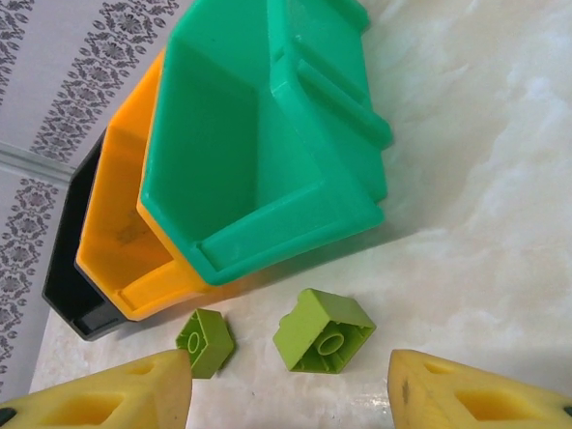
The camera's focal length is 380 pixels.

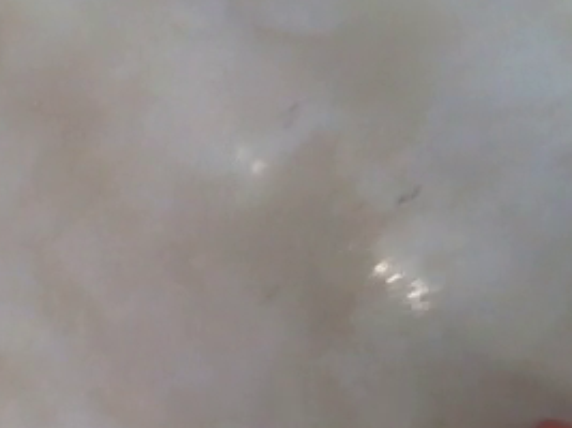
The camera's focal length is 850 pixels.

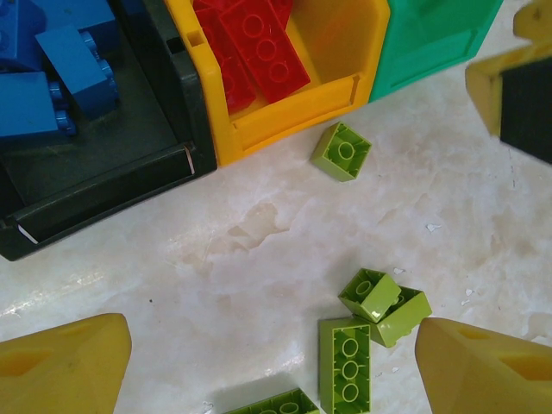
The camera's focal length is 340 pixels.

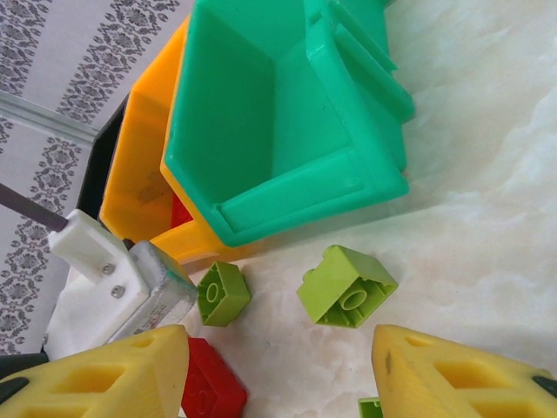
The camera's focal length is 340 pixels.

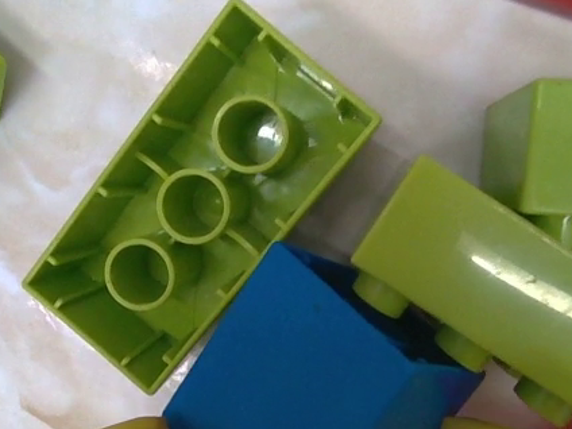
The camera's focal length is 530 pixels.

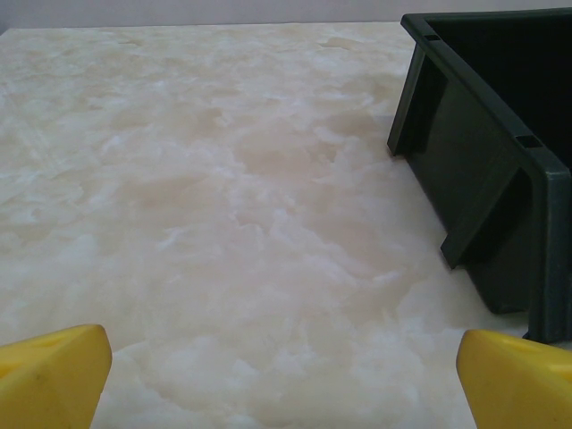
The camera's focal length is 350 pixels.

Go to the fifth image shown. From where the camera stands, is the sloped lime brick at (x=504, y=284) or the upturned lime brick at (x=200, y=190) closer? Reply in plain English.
The sloped lime brick is the nearer one.

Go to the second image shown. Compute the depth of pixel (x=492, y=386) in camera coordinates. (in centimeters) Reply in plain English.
12.5 centimeters.

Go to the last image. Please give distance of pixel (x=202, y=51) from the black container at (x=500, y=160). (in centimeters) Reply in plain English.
Roughly 30.7 centimeters.

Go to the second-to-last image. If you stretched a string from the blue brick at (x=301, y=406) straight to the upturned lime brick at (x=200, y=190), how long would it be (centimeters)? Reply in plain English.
About 4.7 centimeters apart.

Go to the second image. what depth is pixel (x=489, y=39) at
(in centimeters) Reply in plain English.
It's about 13.2 centimeters away.

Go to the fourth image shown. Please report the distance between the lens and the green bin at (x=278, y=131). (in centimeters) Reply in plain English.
The green bin at (x=278, y=131) sits about 25.7 centimeters away.

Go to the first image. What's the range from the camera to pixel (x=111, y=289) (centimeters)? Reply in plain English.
The depth is 29.6 centimeters.

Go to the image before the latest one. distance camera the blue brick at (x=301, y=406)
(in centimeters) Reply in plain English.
I'd estimate 8.0 centimeters.

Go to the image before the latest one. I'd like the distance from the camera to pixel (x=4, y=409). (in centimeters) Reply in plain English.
Roughly 12.5 centimeters from the viewpoint.

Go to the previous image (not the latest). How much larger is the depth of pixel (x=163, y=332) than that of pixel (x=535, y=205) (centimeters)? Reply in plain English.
About 3.8 centimeters further away.

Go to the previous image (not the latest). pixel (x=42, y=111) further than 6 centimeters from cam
Yes.

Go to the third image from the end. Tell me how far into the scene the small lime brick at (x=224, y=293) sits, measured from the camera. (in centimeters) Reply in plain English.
Depth: 23.0 centimeters.

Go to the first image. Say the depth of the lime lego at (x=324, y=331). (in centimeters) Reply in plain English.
It's about 16.3 centimeters away.

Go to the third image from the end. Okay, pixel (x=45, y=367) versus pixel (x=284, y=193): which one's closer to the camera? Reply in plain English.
Pixel (x=45, y=367) is nearer the lens.

